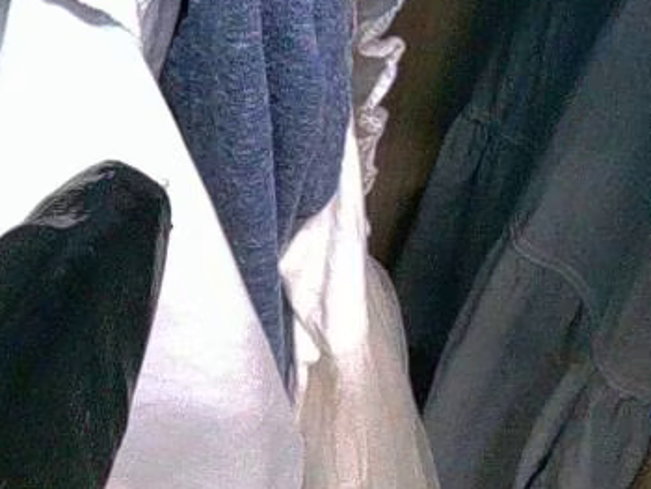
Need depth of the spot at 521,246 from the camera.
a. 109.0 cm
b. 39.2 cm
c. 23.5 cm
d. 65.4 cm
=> b.
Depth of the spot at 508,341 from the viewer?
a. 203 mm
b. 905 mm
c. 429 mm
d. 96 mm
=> c.
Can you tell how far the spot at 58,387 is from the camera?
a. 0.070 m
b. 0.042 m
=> a.
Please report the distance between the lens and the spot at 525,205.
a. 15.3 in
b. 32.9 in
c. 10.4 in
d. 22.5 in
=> a.
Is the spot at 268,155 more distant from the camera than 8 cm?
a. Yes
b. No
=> a.
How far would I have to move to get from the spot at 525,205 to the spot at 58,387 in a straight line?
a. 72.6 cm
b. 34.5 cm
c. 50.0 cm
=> b.
